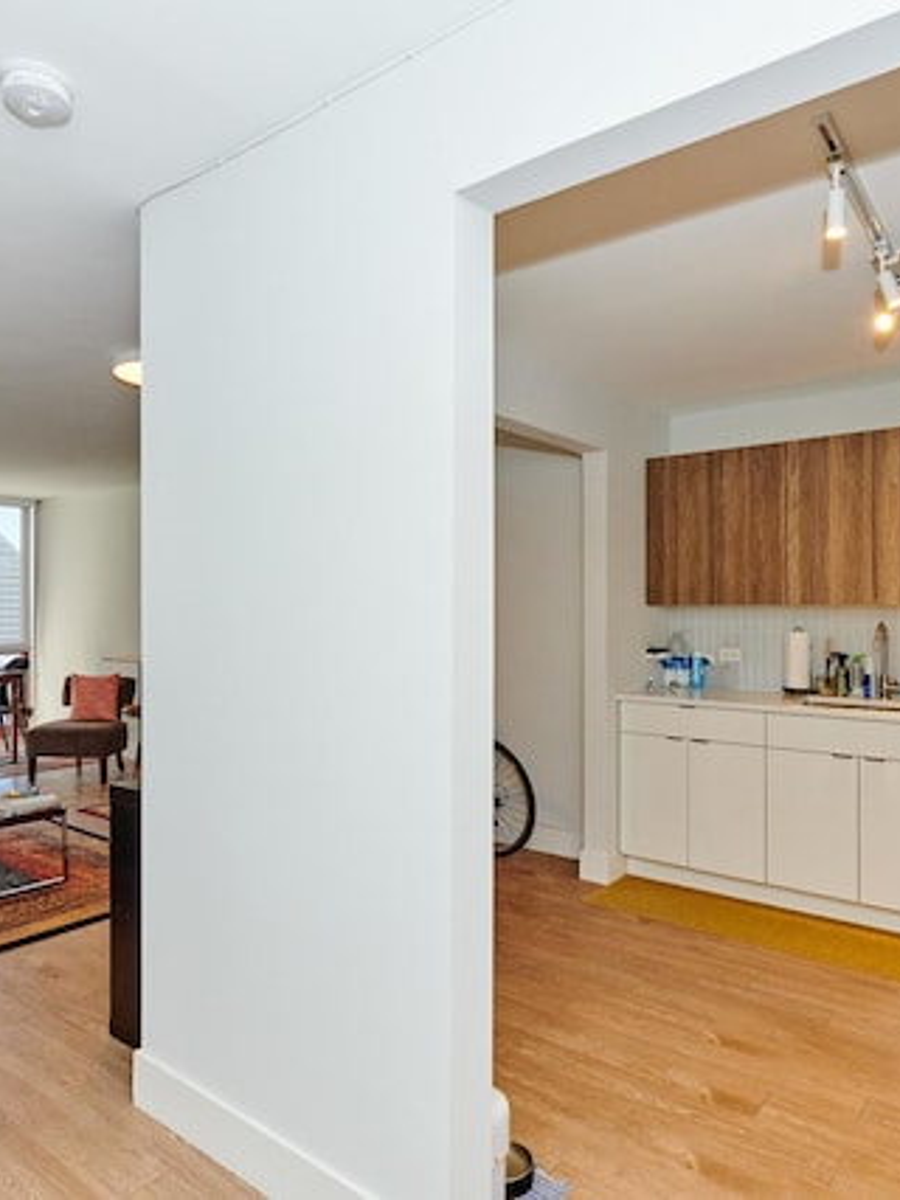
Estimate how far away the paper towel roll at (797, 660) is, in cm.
416.8
